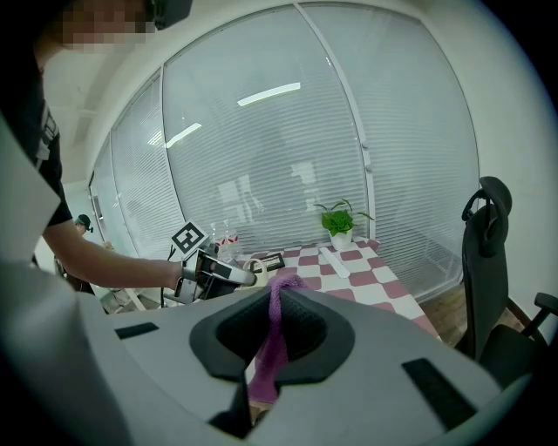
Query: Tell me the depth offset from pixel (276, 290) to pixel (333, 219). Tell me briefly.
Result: Roughly 442 mm farther from the camera.
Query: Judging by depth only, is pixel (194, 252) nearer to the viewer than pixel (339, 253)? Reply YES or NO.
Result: YES
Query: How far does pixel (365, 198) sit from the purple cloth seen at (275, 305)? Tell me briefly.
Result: Close to 666 mm.
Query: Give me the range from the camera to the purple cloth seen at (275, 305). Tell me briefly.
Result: Its depth is about 98 mm.
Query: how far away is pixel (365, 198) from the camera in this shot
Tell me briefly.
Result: 573 mm from the camera.
